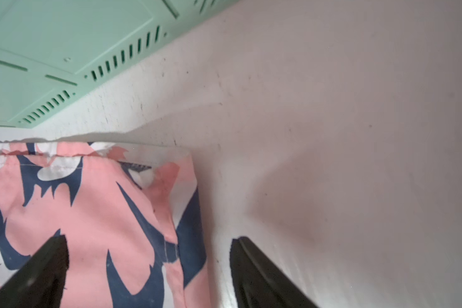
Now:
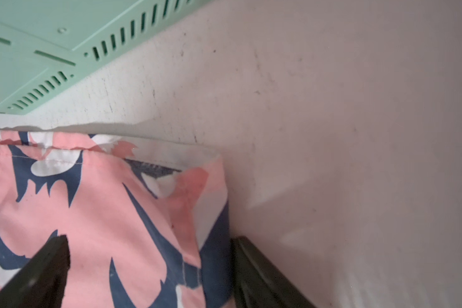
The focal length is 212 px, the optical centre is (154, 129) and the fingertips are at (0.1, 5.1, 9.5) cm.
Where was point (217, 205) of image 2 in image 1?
[188, 191]
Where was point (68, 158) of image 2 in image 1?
[70, 164]
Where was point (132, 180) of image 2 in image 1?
[123, 178]
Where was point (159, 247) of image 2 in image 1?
[147, 234]
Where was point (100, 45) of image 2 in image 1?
[97, 69]
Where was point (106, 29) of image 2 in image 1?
[102, 57]
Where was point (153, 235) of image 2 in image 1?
[142, 224]
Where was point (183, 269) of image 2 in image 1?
[165, 247]
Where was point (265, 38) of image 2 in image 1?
[224, 62]
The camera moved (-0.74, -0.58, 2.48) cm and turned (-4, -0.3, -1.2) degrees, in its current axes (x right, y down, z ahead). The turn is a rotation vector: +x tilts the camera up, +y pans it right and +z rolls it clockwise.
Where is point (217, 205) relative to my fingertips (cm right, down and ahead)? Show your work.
Match in image 1: (188, 191)
Lens distortion: small
Without the rotation = (188, 191) rotated by (4, 0.3, 1.2) degrees = (187, 176)
Parallax in x = 187 - 217 = -30 px
Pixels from centre = 187 - 154 = 33 px
Depth = (focal length · move right - pixels from centre · move ahead) / parallax = (212 · (-0.74) - 33 · 2.48) / (-30) = (-156.88 - 81.84) / (-30) = -238.72 / (-30) = 8.0 cm
Right of the camera ≈ 2.4 cm
Down from the camera ≈ 2.7 cm
Offset = (right, down, depth) - fingertips = (2.4, 2.7, 8.0) - (0.1, 5.1, 9.5) = (2.3, -2.4, -1.5) cm
Would closing now pinch that exact spot? no
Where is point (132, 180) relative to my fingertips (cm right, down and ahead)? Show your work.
Match in image 1: (123, 178)
Lens distortion: small
Without the rotation = (123, 178) rotated by (4, 0.3, 1.2) degrees = (124, 162)
Parallax in y = 162 - 180 = -18 px
Pixels from centre = 162 - 129 = 33 px
Depth = (focal length · move down - pixels from centre · move ahead) / parallax = (212 · (-0.58) - 33 · 2.48) / (-18) = (-122.96 - 81.84) / (-18) = -204.8 / (-18) = 11.4 cm
Right of the camera ≈ -1.2 cm
Down from the camera ≈ 2.5 cm
Offset = (right, down, depth) - fingertips = (-1.2, 2.5, 11.4) - (0.1, 5.1, 9.5) = (-1.3, -2.6, 1.9) cm
Would closing now pinch that exact spot? no
